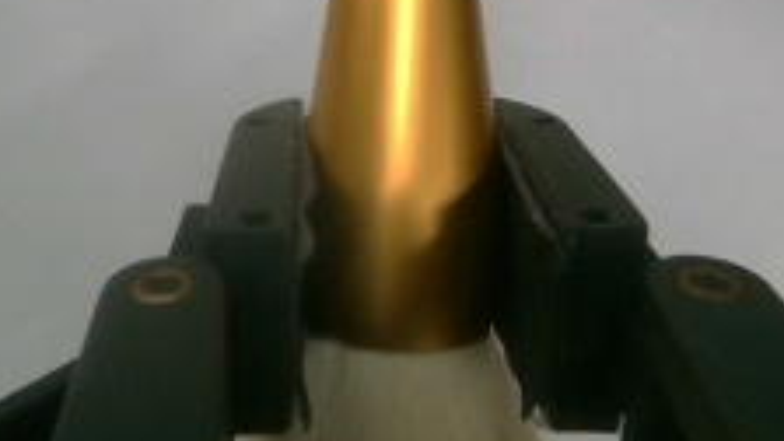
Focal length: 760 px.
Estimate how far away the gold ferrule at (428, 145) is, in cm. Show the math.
Physical size: about 1.8 cm
Endpoints: (313, 145), (495, 145)
Size in pixels = 495 - 313 = 182 px
Depth = focal length * physical size / size in pixels = 760 * 1.8 / 182 = 7.5 cm
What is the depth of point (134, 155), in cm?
17.2
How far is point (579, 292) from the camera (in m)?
0.065
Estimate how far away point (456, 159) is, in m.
0.074
